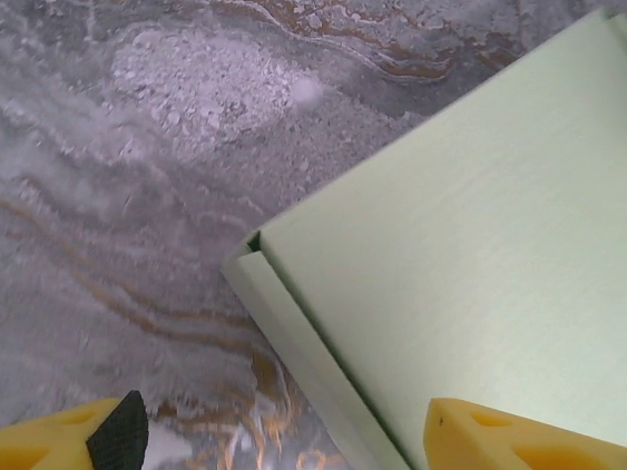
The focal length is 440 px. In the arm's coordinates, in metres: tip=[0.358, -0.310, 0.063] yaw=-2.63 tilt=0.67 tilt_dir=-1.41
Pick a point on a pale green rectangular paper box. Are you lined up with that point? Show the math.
Pale green rectangular paper box: pixel (457, 268)
Where the gripper would land if lowered vertically: (244, 395)
Offset right in the image ≈ 0.048 m
Offset up in the image ≈ 0.035 m
Image right, in the arm's axes = (cos(yaw), sin(yaw)) = (cos(-2.63), sin(-2.63)) = (-0.872, -0.490)
Image up, in the arm's axes = (-sin(yaw), cos(yaw)) = (0.490, -0.872)
Move = offset right × image right + offset up × image up = 0.048 × (-0.872, -0.490) + 0.035 × (0.490, -0.872) = (-0.025, -0.054) m
Target = tip + move = (0.358, -0.310) + (-0.025, -0.054) = (0.333, -0.364) m
Length of the move = √((-0.025)² + (-0.054)²) = 0.060 m
Lined up (within 0.02 m)? 0.060 ≥ 0.02, so no
